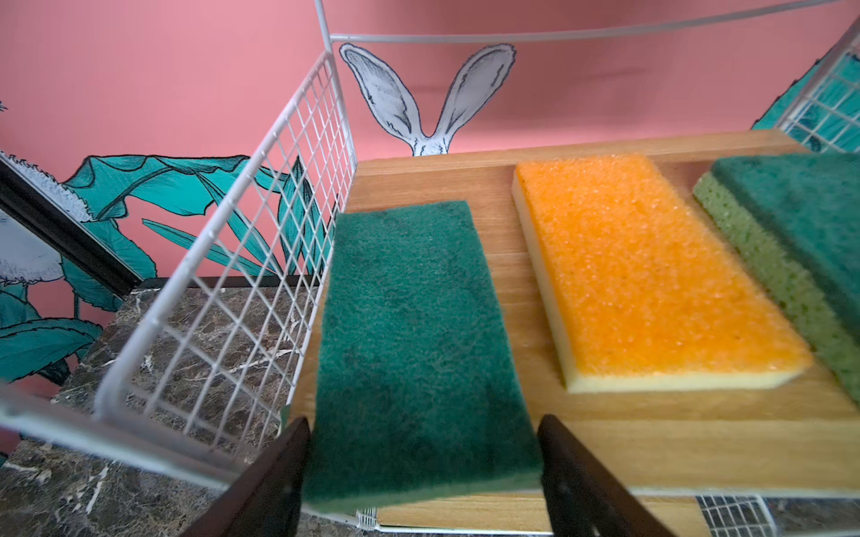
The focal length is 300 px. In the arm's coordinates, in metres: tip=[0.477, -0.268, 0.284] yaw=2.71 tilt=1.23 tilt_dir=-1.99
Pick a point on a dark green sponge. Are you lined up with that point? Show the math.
Dark green sponge: at (415, 334)
Going straight down, the gripper lands at: (418, 433)
Offset right in the image ≈ -0.001 m
Offset up in the image ≈ 0.030 m
Image right, in the arm's axes = (cos(yaw), sin(yaw)) = (cos(2.71), sin(2.71)) = (-0.908, 0.418)
Image up, in the arm's axes = (-sin(yaw), cos(yaw)) = (-0.418, -0.908)
Move = offset right × image right + offset up × image up = -0.001 × (-0.908, 0.418) + 0.030 × (-0.418, -0.908) = (-0.012, -0.028) m
Target = tip + move = (0.477, -0.268) + (-0.012, -0.028) = (0.465, -0.296) m
Length of the move = √((-0.012)² + (-0.028)²) = 0.030 m
Lined up (within 0.02 m)? 0.030 ≥ 0.02, so no
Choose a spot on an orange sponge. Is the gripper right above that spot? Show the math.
Orange sponge: at (652, 274)
Going straight down, the gripper lands at: (418, 433)
Offset right in the image ≈ 0.092 m
Offset up in the image ≈ 0.048 m
Image right, in the arm's axes = (cos(yaw), sin(yaw)) = (cos(2.71), sin(2.71)) = (-0.908, 0.418)
Image up, in the arm's axes = (-sin(yaw), cos(yaw)) = (-0.418, -0.908)
Move = offset right × image right + offset up × image up = 0.092 × (-0.908, 0.418) + 0.048 × (-0.418, -0.908) = (-0.104, -0.005) m
Target = tip + move = (0.477, -0.268) + (-0.104, -0.005) = (0.373, -0.273) m
Length of the move = √((-0.104)² + (-0.005)²) = 0.104 m
Lined up (within 0.02 m)? 0.104 ≥ 0.02, so no
